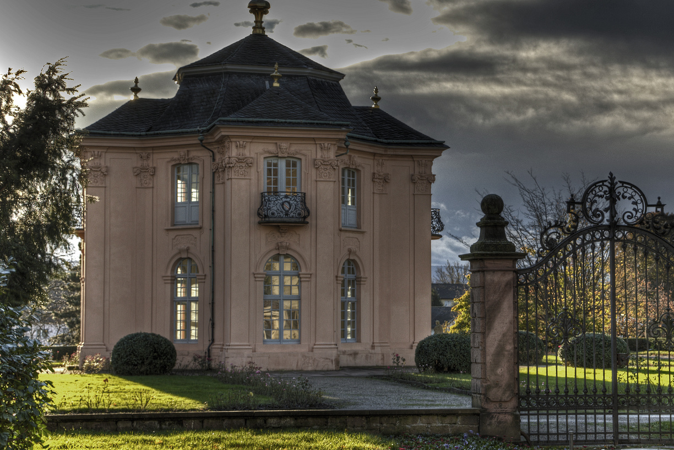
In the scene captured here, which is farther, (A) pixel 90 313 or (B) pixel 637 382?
(A) pixel 90 313

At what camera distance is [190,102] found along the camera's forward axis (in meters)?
29.9

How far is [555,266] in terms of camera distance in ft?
38.2

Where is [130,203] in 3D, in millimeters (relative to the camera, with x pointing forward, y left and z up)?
(29032, 6875, 719)

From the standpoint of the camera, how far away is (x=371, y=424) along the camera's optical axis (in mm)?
11921

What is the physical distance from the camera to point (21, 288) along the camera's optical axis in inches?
936

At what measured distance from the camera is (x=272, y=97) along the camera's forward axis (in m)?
27.2

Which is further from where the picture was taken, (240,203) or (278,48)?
(278,48)

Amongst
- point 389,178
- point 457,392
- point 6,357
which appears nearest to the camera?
point 6,357

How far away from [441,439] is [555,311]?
255cm

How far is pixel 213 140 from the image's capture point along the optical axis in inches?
1080

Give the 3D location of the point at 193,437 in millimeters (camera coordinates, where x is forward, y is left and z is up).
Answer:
(11324, 1862, -2751)

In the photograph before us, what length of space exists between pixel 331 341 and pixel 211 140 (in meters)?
7.39

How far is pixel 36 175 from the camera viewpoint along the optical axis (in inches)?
969

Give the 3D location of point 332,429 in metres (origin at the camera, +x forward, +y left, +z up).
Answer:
(11.86, 0.05, -2.79)

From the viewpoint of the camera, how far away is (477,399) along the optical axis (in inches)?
460

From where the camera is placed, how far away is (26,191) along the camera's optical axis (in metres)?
24.7

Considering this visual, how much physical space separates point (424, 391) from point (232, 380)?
4598 mm

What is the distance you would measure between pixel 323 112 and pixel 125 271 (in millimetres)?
8396

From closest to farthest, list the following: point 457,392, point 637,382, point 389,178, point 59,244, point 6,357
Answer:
point 6,357
point 637,382
point 457,392
point 59,244
point 389,178

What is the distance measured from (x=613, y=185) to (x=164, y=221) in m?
19.4

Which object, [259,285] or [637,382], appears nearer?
[637,382]

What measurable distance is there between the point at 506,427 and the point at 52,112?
18.0m
